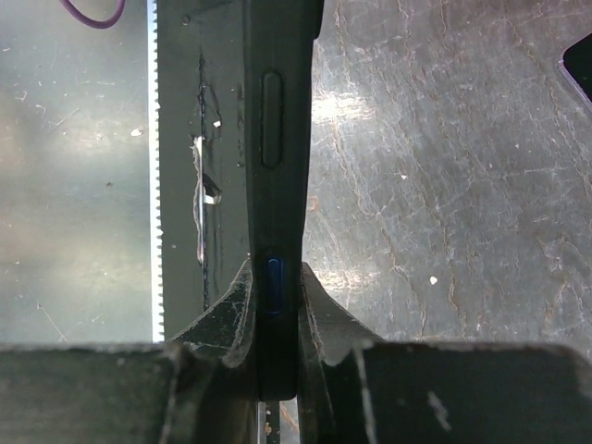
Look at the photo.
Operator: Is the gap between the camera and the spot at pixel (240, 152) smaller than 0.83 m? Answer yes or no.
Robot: yes
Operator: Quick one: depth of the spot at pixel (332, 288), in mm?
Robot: 394 mm
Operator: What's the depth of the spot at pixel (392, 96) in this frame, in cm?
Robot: 37.3 cm
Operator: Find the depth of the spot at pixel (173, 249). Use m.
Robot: 0.438 m
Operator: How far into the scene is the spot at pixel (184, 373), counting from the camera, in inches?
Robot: 1.6 in
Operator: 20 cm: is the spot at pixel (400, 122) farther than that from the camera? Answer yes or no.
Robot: yes
